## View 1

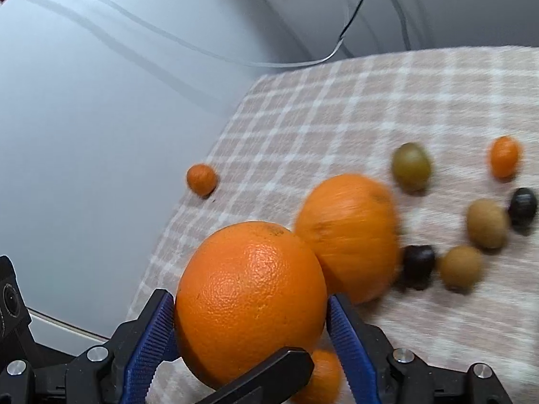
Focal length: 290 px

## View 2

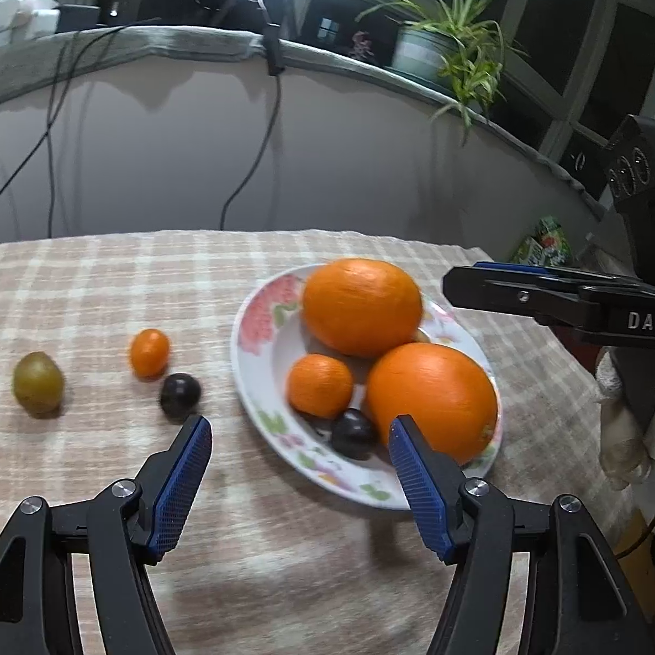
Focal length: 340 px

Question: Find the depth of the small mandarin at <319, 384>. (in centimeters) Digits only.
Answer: 16.7

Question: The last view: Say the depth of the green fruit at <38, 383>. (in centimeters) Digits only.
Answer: 13.3

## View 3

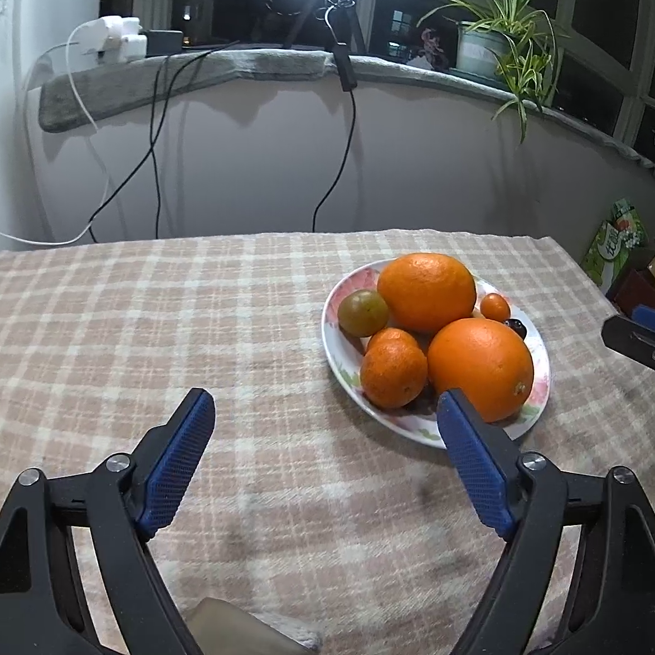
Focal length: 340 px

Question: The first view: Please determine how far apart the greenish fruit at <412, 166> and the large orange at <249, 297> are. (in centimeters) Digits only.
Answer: 13.7

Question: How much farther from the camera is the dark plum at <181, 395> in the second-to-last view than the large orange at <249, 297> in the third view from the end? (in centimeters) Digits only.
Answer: 5.9

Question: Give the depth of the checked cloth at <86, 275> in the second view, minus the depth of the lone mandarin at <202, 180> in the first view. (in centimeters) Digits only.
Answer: -12.8

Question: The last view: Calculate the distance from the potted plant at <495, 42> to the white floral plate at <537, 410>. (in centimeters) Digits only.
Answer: 56.2

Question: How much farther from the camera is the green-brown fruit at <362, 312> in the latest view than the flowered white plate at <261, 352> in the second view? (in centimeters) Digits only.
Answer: 3.4

